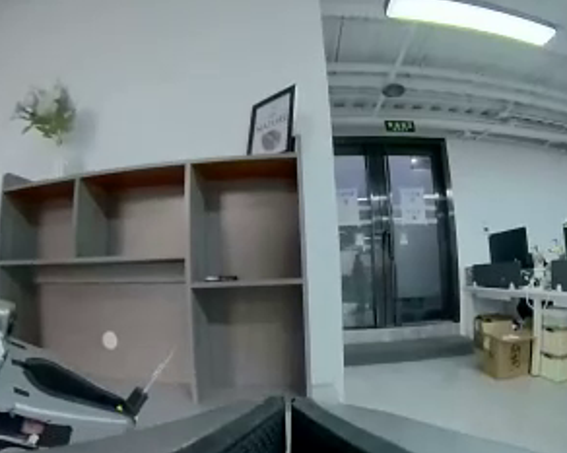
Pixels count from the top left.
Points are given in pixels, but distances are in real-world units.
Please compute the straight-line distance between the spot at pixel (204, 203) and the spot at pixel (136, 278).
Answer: 29.1cm
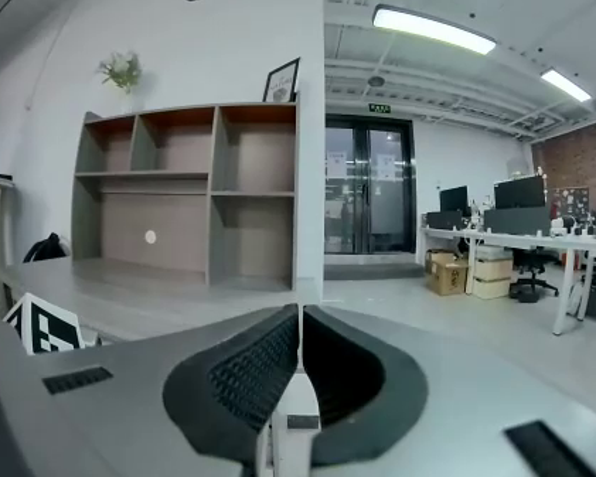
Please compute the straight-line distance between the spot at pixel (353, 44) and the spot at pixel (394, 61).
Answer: 63.4cm
